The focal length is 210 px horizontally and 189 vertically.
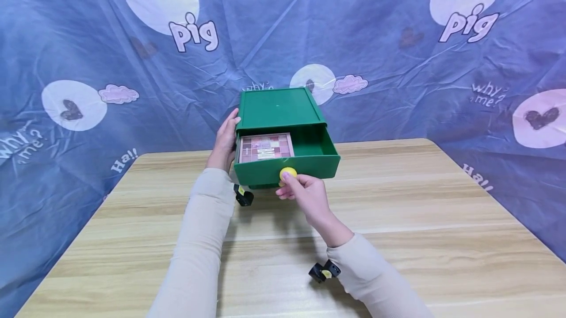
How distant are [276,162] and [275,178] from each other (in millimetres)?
44

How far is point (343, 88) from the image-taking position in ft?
1.885

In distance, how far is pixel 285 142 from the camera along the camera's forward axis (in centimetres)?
42.8

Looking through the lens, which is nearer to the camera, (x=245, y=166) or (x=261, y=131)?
(x=245, y=166)

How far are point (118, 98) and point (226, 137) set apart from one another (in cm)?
35.7

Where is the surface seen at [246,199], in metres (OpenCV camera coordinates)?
(-0.064, 0.090, 0.405)

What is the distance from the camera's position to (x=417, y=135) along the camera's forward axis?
2.280 ft

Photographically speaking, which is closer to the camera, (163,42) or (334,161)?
(334,161)

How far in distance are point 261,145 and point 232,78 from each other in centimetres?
25.0

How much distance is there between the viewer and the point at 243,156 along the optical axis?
399mm

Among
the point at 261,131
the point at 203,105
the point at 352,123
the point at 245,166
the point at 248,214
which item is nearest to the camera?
the point at 245,166

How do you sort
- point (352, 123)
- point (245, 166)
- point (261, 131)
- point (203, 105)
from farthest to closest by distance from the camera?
point (352, 123) > point (203, 105) > point (261, 131) > point (245, 166)

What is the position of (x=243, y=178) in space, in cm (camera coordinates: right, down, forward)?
(-6.4, 4.0, 37.4)

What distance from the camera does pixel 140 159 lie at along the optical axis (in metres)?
0.675

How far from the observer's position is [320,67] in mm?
531

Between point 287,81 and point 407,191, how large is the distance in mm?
451

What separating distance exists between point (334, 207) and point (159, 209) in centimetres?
44.3

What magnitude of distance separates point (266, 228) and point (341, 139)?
1.364 ft

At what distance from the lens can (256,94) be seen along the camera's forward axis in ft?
1.768

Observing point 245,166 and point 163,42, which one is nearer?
point 245,166

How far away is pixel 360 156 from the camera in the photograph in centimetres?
65.1

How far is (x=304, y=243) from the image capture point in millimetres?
442

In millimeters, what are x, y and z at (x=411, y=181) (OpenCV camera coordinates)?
(360, 68, 556)
